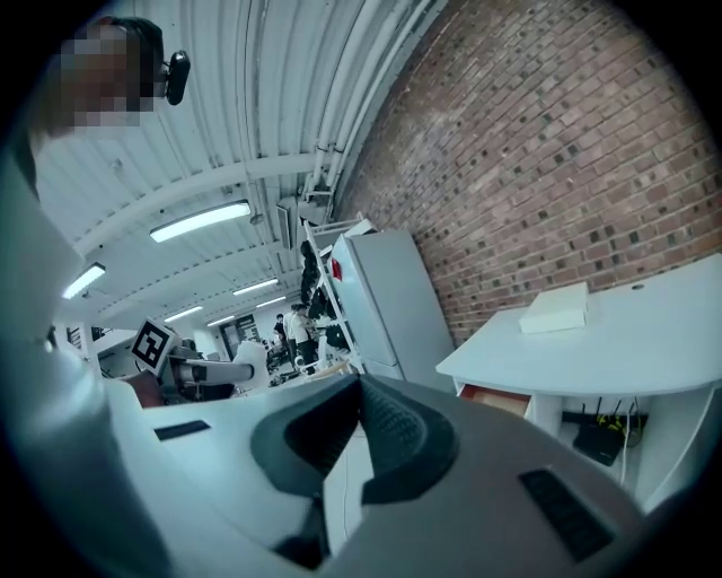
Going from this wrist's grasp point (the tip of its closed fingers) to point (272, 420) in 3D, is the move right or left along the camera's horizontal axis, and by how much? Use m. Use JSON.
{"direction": "left", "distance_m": 0.027}

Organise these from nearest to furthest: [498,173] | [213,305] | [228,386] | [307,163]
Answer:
[228,386] → [498,173] → [307,163] → [213,305]

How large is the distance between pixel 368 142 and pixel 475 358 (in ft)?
6.282

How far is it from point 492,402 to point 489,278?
673 mm

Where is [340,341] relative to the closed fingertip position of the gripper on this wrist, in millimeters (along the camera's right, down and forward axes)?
(-200, 392, 1355)

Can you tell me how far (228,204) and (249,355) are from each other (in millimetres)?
2023

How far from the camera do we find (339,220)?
2.501 m

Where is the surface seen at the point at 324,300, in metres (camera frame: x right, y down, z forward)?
(-0.389, 0.097, 1.659)

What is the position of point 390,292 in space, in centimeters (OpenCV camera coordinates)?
(17.1, 1.2, 105.5)

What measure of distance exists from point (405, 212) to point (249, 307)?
483.7 centimetres

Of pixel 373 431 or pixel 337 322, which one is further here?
pixel 337 322

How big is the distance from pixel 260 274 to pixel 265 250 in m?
1.296

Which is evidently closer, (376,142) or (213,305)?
(376,142)

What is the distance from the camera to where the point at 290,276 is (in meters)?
4.432

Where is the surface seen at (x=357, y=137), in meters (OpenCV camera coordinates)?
(-0.064, -1.511, 1.333)

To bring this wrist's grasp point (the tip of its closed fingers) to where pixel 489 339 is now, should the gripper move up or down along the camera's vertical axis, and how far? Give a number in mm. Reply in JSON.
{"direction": "down", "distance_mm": 154}

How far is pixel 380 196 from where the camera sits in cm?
149.8

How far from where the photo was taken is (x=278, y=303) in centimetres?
492.5

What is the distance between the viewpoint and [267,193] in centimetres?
199.1

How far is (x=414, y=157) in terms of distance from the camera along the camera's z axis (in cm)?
101.4

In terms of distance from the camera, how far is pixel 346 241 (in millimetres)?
1006

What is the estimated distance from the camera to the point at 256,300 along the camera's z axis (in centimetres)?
439.9

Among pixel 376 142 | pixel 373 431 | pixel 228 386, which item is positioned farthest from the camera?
pixel 376 142

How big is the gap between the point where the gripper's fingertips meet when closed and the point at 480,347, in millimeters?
718

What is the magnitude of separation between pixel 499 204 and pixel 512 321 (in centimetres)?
59.2

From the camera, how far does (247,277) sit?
4.019 m
